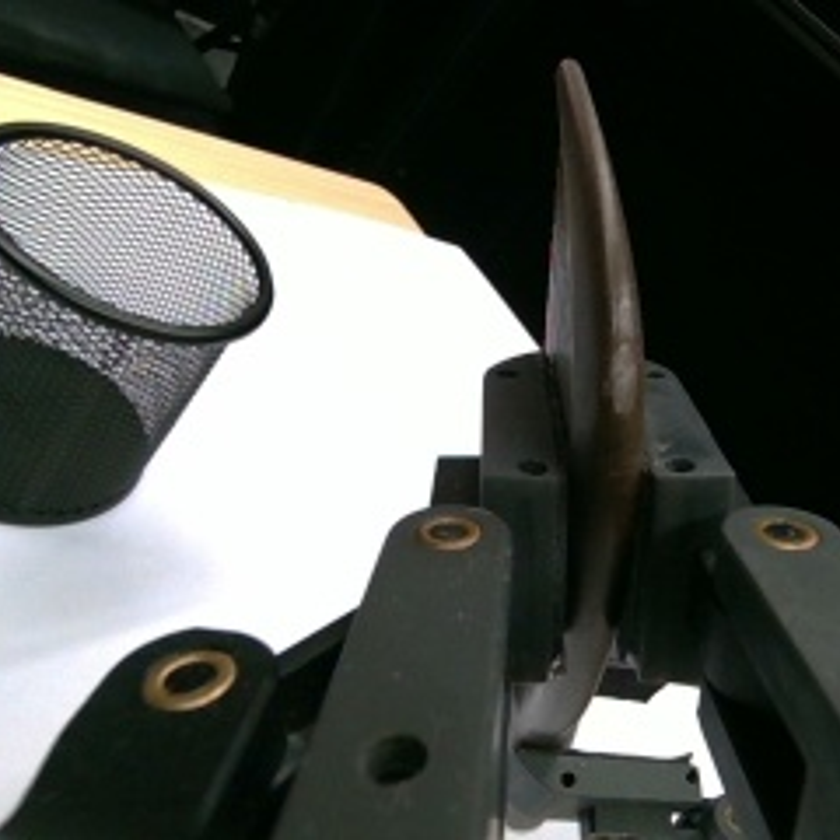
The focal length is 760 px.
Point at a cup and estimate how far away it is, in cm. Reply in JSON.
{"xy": [1, 390], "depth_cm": 21.3}
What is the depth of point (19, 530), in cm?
24.6
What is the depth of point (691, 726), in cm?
41.9
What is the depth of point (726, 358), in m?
1.19
